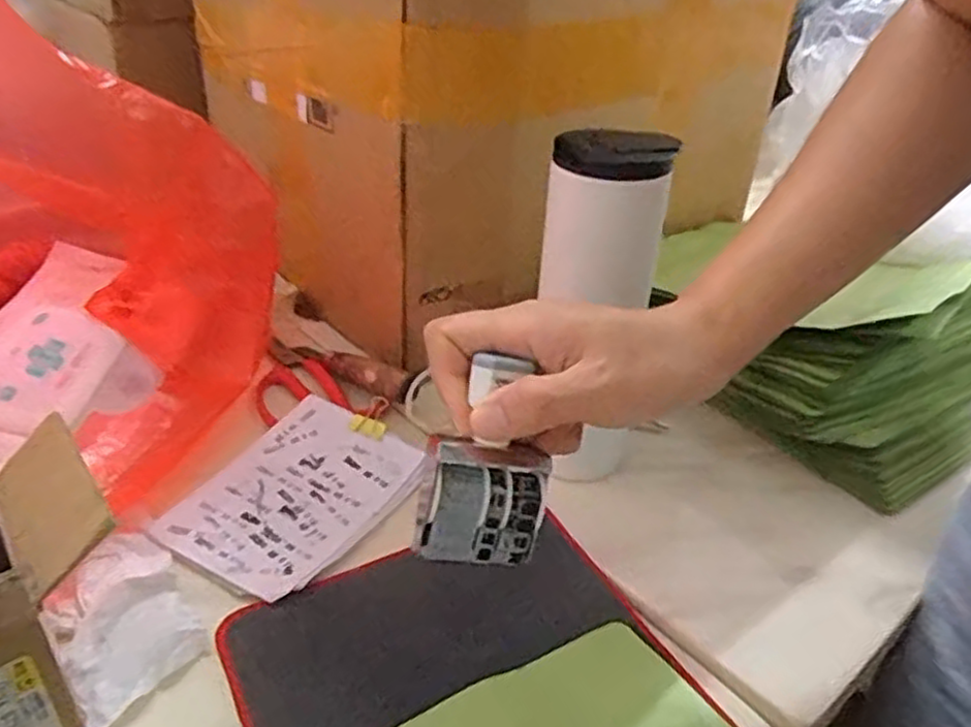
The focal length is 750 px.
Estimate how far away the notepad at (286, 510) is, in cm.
47.5
